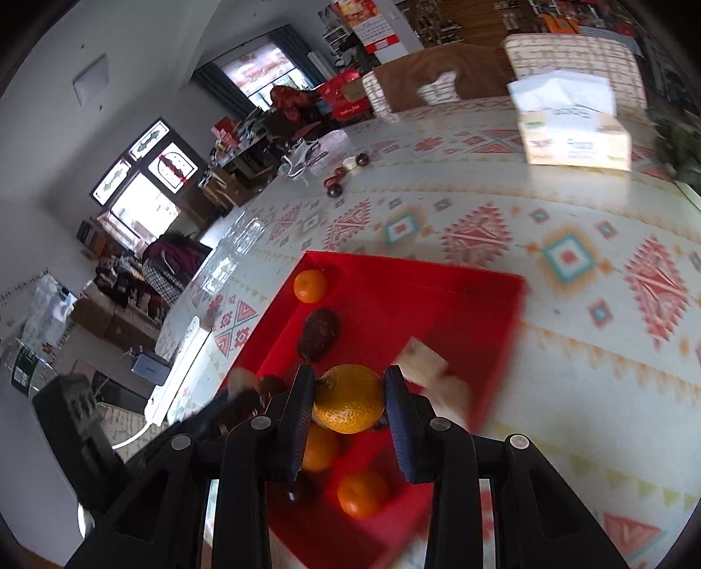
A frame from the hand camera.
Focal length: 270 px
From where the picture was taken, the orange at (349, 398) is about 108 millimetres away.
The distance between the lens and the surface at (483, 332) is 176 millimetres.
The 3D distance between the surface at (483, 332) and the orange at (349, 398) comes to 120 millimetres.
